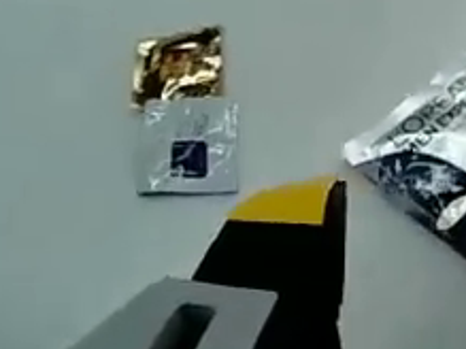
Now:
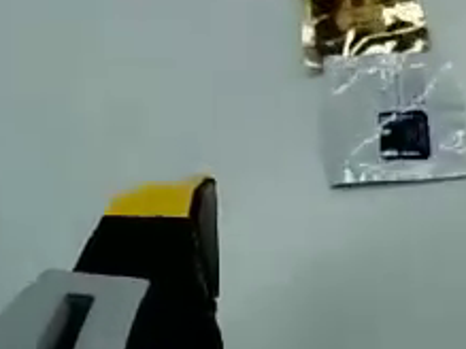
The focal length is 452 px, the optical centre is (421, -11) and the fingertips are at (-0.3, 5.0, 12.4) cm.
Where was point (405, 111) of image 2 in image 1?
[190, 141]
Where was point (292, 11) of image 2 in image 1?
[130, 66]
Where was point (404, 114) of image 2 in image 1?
[189, 143]
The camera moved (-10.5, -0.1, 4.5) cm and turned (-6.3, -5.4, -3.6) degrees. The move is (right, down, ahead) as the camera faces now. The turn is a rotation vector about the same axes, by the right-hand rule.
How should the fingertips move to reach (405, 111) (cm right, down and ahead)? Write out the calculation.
In image 1: (190, 141)
Lens distortion: too large to triangulate
Estimated depth ≈ 19.5 cm
Right of the camera = (x − centre x) × depth ÷ focal length = (405 − 421) × 19.5 ÷ 452 = -0.7 cm
Down from the camera = (y − centre y) × depth ÷ focal length = (111 − (-11)) × 19.5 ÷ 452 = 5.3 cm
Offset = (right, down, depth) − fingertips = (-0.7, 5.3, 19.5) − (-0.3, 5.0, 12.4) = (-0.4, 0.3, 7.1) cm
Is that point where the fingertips would close? no
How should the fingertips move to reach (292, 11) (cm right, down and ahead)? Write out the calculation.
In image 1: (130, 66)
Lens distortion: too large to triangulate
Estimated depth ≈ 23.4 cm
Right of the camera ≈ -6.9 cm
Down from the camera ≈ 1.2 cm
Offset = (right, down, depth) − fingertips = (-6.9, 1.2, 23.4) − (-0.3, 5.0, 12.4) = (-6.6, -3.8, 11.0) cm
Is that point where the fingertips would close? no
